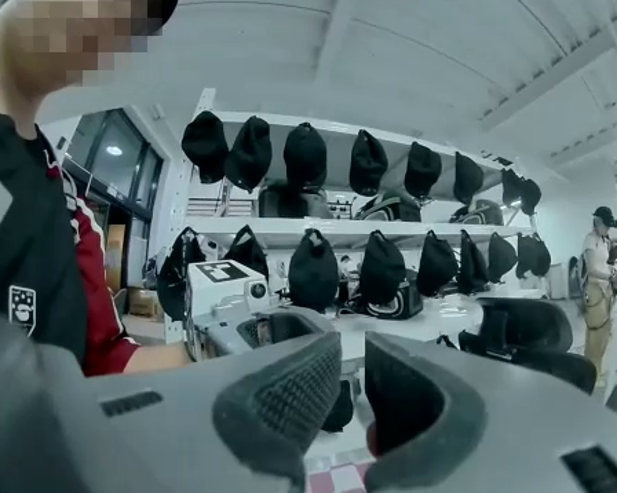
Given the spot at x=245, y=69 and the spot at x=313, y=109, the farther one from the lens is the spot at x=313, y=109.
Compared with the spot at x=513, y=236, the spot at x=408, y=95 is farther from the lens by 2.3 ft.
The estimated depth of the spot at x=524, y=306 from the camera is 1.2 ft.
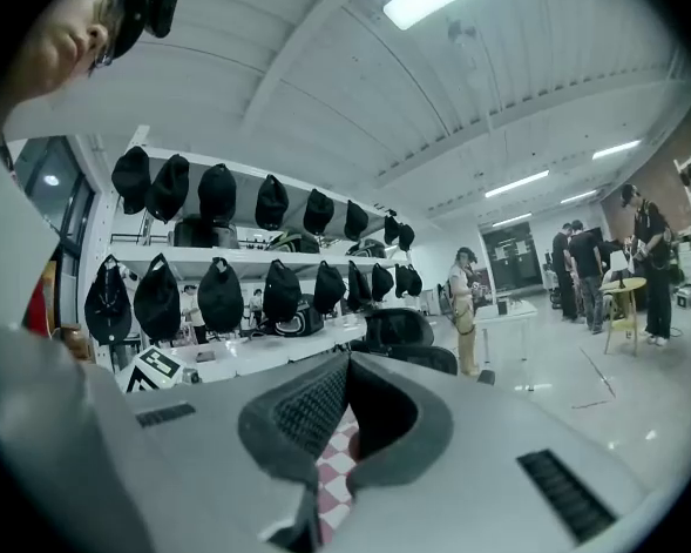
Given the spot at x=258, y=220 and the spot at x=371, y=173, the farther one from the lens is the spot at x=371, y=173.
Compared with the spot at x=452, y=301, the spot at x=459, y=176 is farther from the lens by 1.9 ft.
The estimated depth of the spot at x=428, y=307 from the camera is 14.4 ft.
